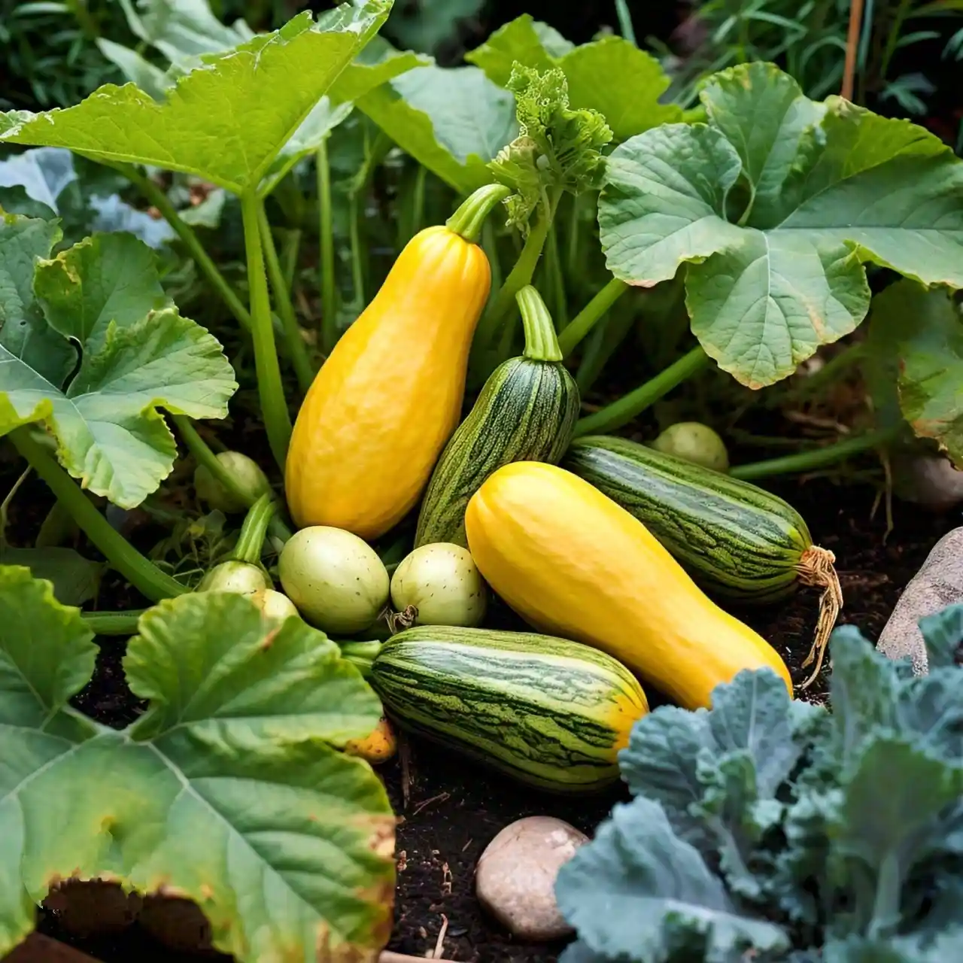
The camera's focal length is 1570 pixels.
[request] Camera-to-lobed squash leaf seen at [446, 120] range?
A. 367 cm
B. 112 cm
C. 203 cm
D. 62 cm
[reply] B. 112 cm
[request] Say whether the yellow crookneck squash seen at [392, 384] is located less than 140 cm from the camera that shot this.
A. Yes
B. No
[reply] A. Yes
[request] How far from the camera would you say the large rock seen at [527, 876] is?
A. 19 cm
B. 9 cm
C. 40 cm
D. 84 cm
[reply] D. 84 cm
[request] Quick check: how far is the thick green stem seen at [264, 335] from the yellow crookneck squash seen at [392, 384]?
A. 9 cm
B. 5 cm
C. 27 cm
D. 16 cm
[reply] A. 9 cm
[request] How far away does pixel [928, 422] sit from the point where this was shot?
A. 100 cm
B. 24 cm
C. 48 cm
D. 205 cm
[reply] A. 100 cm
[request] Who's closer to the camera, the large green squash leaf seen at [584, 73] or the green striped zucchini seen at [513, 701]?
A. the green striped zucchini
B. the large green squash leaf
[reply] A. the green striped zucchini
[request] I'd like the distance from the camera to the thick green stem seen at [264, 335].
A. 202 cm
B. 25 cm
C. 51 cm
D. 101 cm
[reply] D. 101 cm
[request] How far is pixel [57, 699] from me, looking through this camera?
A. 162 cm
B. 80 cm
C. 39 cm
[reply] B. 80 cm
